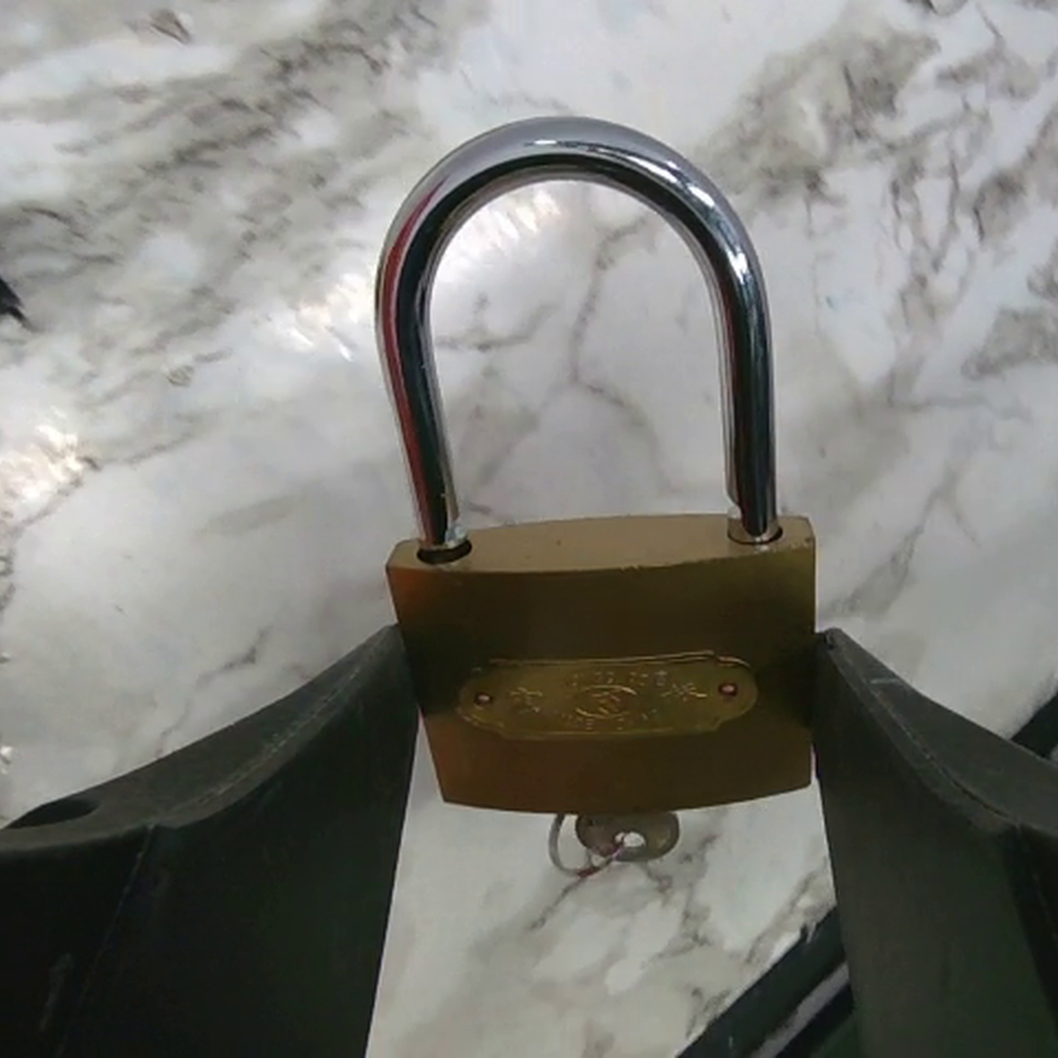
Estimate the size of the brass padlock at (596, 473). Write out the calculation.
Physical size ≈ 10.8 cm
Endpoints: (581, 120), (612, 811)
Apparent size = √((612 − 581)² + (811 − 120)²) = 692 px
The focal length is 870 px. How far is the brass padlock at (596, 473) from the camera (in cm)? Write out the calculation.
Depth = focal length × physical size / apparent size = 870 × 10.8 / 692 = 13.6 cm
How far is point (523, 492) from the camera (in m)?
0.210
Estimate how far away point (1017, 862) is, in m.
0.063
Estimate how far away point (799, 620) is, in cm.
13.5
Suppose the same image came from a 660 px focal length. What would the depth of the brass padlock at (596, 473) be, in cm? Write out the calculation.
Depth = focal length × physical size / apparent size = 660 × 10.8 / 692 = 10.3 cm
